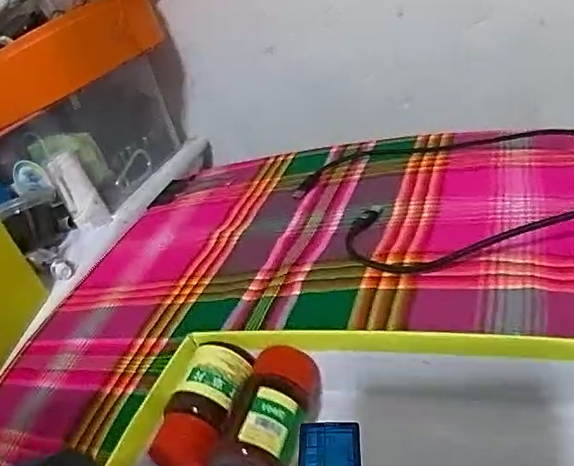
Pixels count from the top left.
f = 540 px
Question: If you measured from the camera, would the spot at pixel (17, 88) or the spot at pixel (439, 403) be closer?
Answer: spot at pixel (439, 403)

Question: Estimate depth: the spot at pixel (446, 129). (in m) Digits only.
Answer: 0.599

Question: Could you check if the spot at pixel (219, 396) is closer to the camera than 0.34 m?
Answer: yes

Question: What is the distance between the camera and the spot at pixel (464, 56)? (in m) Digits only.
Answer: 0.546

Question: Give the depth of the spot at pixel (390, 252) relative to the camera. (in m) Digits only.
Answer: 0.299

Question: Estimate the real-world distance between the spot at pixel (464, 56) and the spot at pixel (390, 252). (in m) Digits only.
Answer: 0.350

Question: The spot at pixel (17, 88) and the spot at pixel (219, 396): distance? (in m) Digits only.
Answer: 0.417

